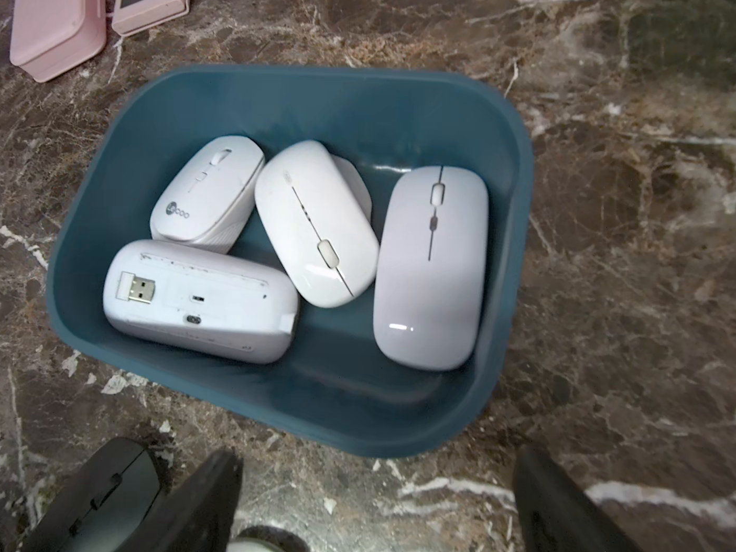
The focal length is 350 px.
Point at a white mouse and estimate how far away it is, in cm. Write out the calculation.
Location: (429, 264)
Endpoints: (418, 368), (446, 167)
Size in the image = sqrt((446 - 418)^2 + (368 - 167)^2) = 203 px
Real size: about 10.8 cm
Depth = focal length * real size / size in the image = 350 * 10.8 / 203 = 18.6 cm
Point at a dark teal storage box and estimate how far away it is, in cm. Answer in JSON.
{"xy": [335, 106], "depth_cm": 20.6}
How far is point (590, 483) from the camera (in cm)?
16.7
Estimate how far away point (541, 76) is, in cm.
23.2
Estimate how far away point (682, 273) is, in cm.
18.2
